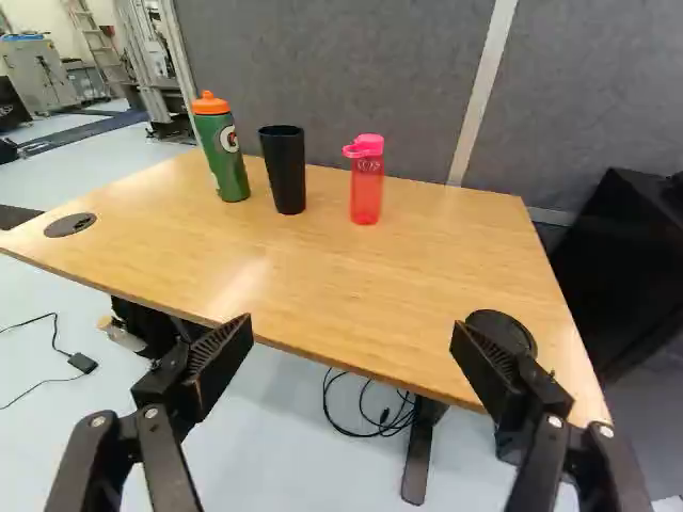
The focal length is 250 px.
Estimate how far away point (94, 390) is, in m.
0.944
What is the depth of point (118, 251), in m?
0.471
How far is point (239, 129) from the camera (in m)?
0.856
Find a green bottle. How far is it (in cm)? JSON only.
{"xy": [221, 153], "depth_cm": 54.5}
